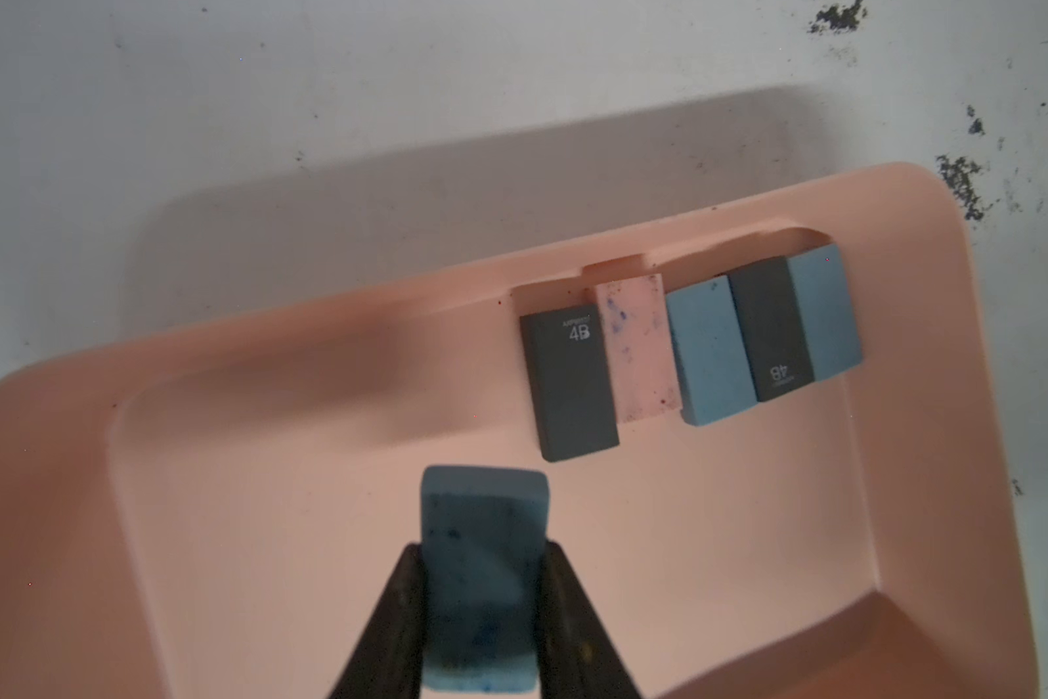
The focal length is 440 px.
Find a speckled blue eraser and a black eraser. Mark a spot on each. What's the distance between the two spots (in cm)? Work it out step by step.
Speckled blue eraser: pixel (716, 382), depth: about 15.3 cm
Black eraser: pixel (563, 341), depth: about 14.1 cm
Difference in the image plane: about 5.7 cm
Depth difference = 15.3 - 14.1 = 1.2 cm
Total distance = sqrt(difference in the image plane^2 + depth difference^2) = sqrt(5.7^2 + 1.2^2) = 5.8 cm
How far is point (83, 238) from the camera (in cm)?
12.6
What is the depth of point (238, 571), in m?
0.132
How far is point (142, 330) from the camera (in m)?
0.127
